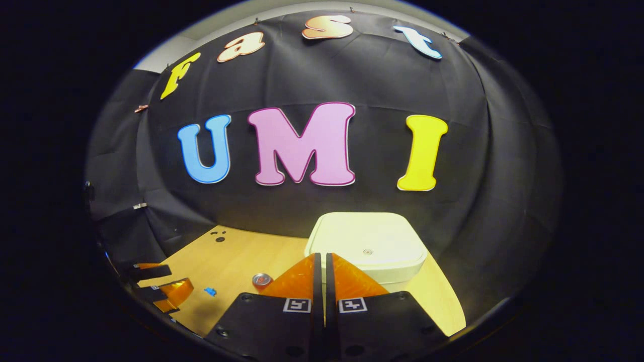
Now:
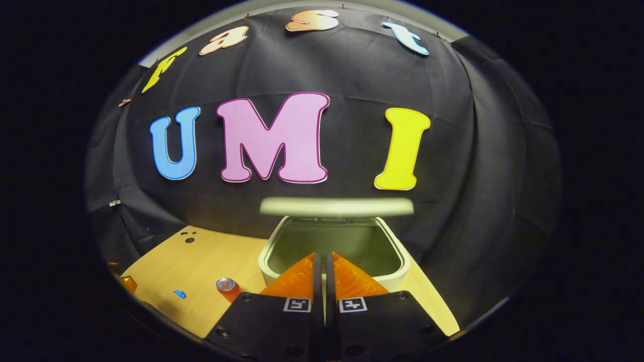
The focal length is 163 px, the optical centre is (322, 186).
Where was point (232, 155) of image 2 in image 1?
[266, 161]
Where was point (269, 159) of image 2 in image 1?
[302, 164]
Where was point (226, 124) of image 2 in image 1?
[258, 132]
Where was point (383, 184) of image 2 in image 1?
[405, 186]
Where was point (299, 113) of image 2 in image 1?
[328, 122]
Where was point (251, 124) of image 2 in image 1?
[283, 132]
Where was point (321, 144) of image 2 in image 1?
[349, 150]
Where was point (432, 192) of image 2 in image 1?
[451, 192]
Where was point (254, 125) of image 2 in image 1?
[286, 133]
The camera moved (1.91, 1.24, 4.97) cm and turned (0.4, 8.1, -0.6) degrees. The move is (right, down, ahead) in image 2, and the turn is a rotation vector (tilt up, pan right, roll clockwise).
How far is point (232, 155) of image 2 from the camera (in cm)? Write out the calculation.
In image 1: (266, 161)
Lens distortion: too large to triangulate
Estimated depth ≈ 45.5 cm
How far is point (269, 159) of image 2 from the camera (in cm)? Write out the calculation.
In image 1: (302, 164)
Lens distortion: small
Corrected for the turn = (302, 164) rotated by (-0.4, -8.1, 0.6) degrees = (278, 164)
Shift in x = 278 − 269 = 9 px, too small to triangulate
Estimated depth ≈ 46.3 cm
